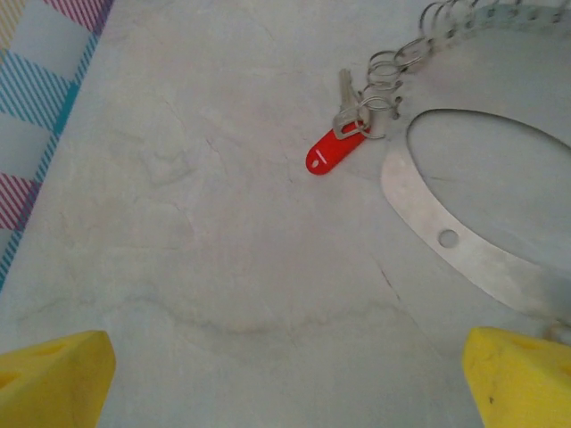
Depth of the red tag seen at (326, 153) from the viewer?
0.219 meters
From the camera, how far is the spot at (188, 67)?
0.346 meters
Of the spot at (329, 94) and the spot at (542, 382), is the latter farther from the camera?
No
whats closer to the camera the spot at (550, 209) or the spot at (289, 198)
The spot at (550, 209)
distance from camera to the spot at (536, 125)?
0.160 meters
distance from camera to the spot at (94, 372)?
0.086 meters
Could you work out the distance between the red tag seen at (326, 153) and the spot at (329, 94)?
0.045 meters
